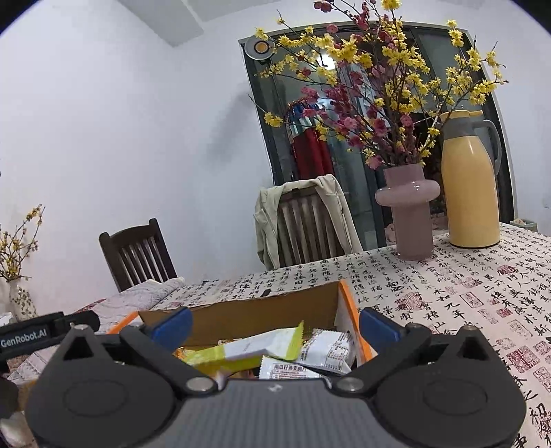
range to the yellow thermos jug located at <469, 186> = 42.4 cm
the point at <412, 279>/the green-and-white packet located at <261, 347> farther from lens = The point at <412, 279>
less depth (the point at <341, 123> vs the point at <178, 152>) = The point at <341, 123>
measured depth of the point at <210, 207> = 187.2 cm
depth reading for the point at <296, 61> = 49.0 cm
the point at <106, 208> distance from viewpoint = 91.2 cm
